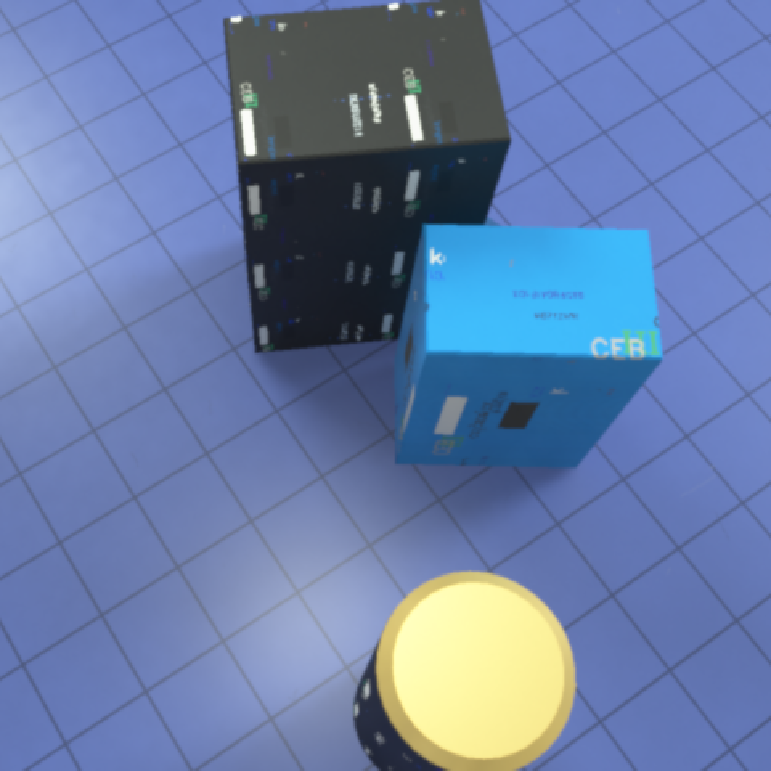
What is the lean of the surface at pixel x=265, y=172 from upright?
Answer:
0 deg
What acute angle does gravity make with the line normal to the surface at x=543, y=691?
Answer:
0 deg
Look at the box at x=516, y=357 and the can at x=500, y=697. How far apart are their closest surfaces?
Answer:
3 inches
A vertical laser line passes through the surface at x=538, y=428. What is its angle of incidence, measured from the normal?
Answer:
90 deg
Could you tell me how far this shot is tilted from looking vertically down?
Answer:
23 deg
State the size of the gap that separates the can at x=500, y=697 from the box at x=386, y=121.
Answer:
5 inches
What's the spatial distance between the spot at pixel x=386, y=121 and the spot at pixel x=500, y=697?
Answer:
7 inches
